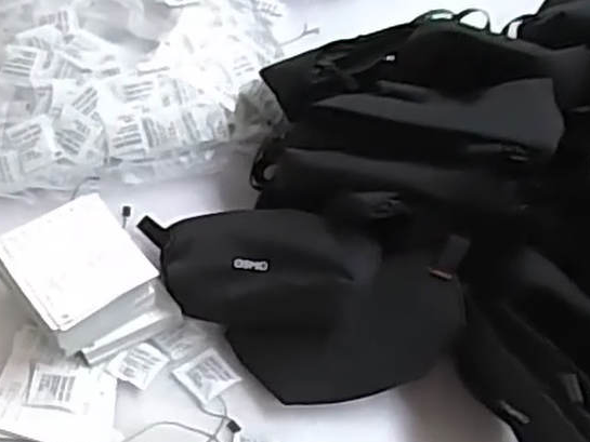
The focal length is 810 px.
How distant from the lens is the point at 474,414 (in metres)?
0.67

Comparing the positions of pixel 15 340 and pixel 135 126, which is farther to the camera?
pixel 135 126

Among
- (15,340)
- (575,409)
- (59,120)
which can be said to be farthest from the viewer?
(59,120)

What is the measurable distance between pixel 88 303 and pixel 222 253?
119mm

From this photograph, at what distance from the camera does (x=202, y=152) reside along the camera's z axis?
77.2 centimetres

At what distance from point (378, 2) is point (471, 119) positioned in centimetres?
45.3

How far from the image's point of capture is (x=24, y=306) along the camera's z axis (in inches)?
25.69

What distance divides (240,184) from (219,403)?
0.23m

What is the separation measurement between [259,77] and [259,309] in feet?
0.86

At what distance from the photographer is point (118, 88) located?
2.429ft

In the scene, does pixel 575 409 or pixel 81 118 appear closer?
pixel 575 409

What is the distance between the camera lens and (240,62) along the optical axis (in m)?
0.81

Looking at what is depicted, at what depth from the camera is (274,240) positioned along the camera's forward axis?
2.139 ft

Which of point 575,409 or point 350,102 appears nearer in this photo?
point 575,409

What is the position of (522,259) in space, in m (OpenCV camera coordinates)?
(0.171, 0.032, 0.664)

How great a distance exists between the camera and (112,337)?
63.9 centimetres

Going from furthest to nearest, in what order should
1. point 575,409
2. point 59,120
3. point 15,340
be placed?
point 59,120
point 15,340
point 575,409

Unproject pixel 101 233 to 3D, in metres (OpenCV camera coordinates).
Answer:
(-0.157, 0.010, 0.639)

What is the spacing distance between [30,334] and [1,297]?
45 millimetres

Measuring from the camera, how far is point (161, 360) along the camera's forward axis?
0.65 metres

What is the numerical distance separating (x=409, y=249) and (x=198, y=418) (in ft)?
0.74

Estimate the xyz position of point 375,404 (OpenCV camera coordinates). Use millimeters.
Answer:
(62, 147, 655)

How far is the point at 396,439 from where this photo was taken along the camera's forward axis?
649 mm
